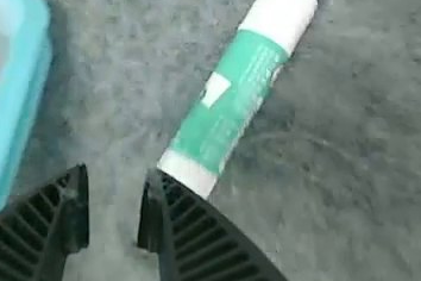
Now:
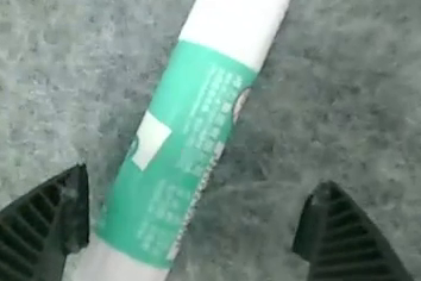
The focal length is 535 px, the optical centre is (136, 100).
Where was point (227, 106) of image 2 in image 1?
[268, 73]
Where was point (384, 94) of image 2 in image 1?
[373, 79]
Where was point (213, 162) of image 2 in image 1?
[255, 111]
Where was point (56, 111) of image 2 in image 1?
[146, 79]
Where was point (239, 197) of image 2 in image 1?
[270, 142]
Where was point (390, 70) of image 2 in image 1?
[378, 63]
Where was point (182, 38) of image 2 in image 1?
[241, 28]
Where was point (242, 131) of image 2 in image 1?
[274, 98]
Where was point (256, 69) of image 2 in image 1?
[288, 53]
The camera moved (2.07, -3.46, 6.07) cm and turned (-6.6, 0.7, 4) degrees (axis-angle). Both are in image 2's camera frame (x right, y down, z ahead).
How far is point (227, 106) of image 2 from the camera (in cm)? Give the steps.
Same point in image 1: (268, 73)
Lens distortion: small
Without the rotation = (268, 73) rotated by (6.6, -0.7, -4) degrees = (258, 2)
Shift in y = 2 - 106 = -104 px
Pixels from centre = 2 - 100 = -98 px
Depth = (focal length · move down - pixels from centre · move ahead) / shift = (535 · (-3.46) - (-98) · 6.07) / (-104) = (-1851.1 - (-594.86)) / (-104) = -1256.24 / (-104) = 12.1 cm
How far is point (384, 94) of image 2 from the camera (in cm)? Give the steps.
Same point in image 1: (373, 79)
Lens distortion: small
Without the rotation = (373, 79) rotated by (6.6, -0.7, -4) degrees = (364, 1)
Shift in y = 1 - 94 = -93 px
Pixels from centre = 1 - 100 = -99 px
Depth = (focal length · move down - pixels from centre · move ahead) / shift = (535 · (-3.46) - (-99) · 6.07) / (-93) = (-1851.1 - (-600.93)) / (-93) = -1250.17 / (-93) = 13.4 cm
